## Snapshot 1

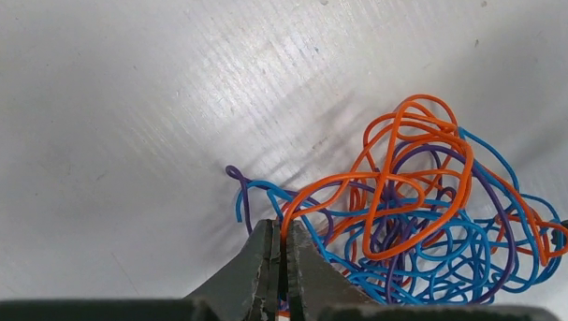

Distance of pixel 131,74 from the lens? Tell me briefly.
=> Estimated at 14.6 centimetres.
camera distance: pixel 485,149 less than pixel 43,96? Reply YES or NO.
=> NO.
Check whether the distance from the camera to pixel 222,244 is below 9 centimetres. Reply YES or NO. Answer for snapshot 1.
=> NO.
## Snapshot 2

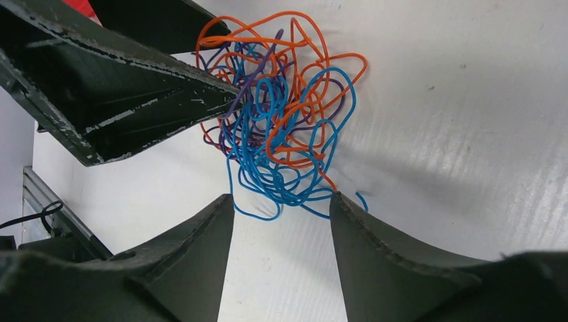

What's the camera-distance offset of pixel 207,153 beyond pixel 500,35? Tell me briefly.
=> It's 12.3 centimetres farther away.
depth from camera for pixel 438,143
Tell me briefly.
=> Around 14.9 centimetres.
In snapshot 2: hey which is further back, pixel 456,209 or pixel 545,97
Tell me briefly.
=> My answer is pixel 456,209.
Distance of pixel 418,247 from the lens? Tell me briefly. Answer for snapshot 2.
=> Pixel 418,247 sits about 7.8 centimetres away.
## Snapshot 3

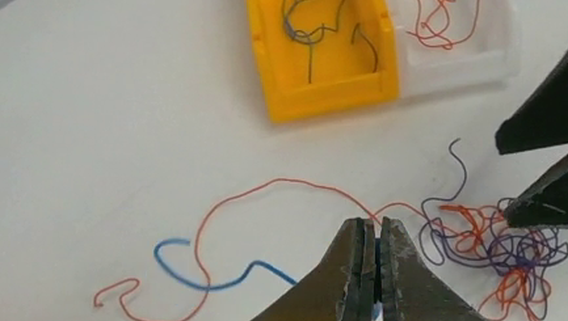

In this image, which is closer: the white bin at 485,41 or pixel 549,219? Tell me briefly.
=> Pixel 549,219 is nearer the lens.
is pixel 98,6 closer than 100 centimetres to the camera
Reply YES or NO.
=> YES.
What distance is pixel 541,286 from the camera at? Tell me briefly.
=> 46.3 centimetres, roughly.
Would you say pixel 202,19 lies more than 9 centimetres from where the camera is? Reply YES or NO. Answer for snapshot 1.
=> YES.
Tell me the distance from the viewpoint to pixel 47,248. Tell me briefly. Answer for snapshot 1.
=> Depth: 14.8 centimetres.
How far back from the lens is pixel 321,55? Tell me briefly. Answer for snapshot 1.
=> 16.5 centimetres from the camera.
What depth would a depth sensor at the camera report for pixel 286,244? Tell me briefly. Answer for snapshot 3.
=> Looks like 50.3 centimetres.
